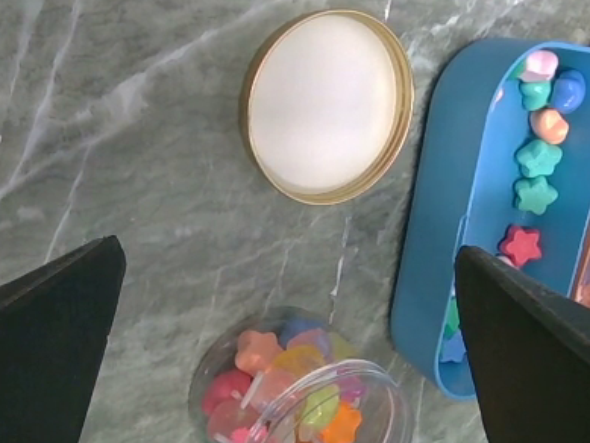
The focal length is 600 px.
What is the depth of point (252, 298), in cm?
27.7
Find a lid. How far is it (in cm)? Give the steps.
Pixel: (326, 103)
Edges: (327, 11), (327, 204)
Apparent span = 204 − 11 = 193 px
True span ≈ 8.6 cm
Distance from the camera = focal length × true span / apparent span = 600 × 8.6 / 193 = 26.7 cm
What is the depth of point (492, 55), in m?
0.273
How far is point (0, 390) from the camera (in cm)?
9.2
